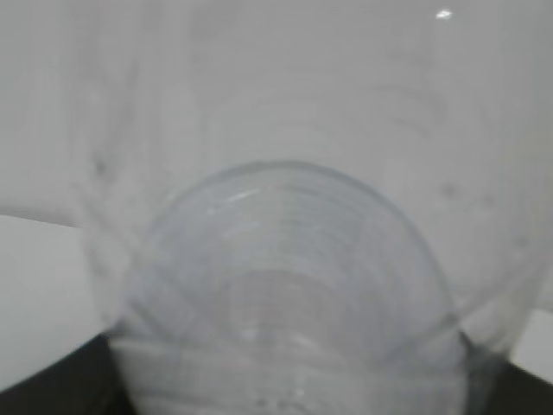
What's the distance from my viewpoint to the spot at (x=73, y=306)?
39.0 cm

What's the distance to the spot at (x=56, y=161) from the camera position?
44.3 cm

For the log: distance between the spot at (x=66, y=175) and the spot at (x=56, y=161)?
1.8 cm

